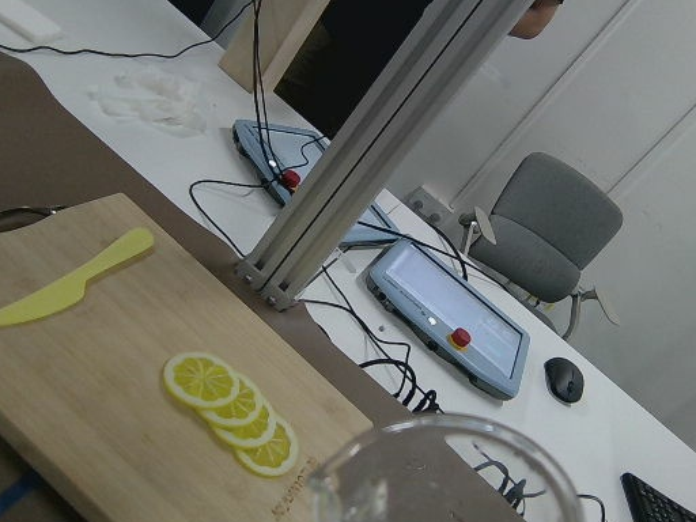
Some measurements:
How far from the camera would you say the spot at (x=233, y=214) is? 93 cm
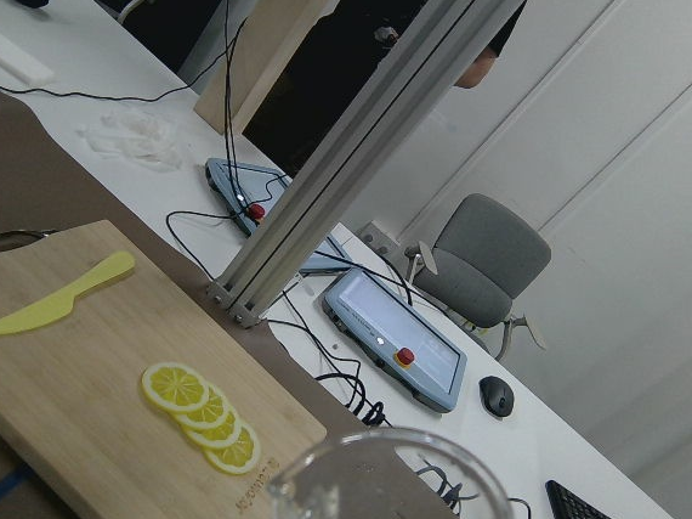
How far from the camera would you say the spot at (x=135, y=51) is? 131 cm
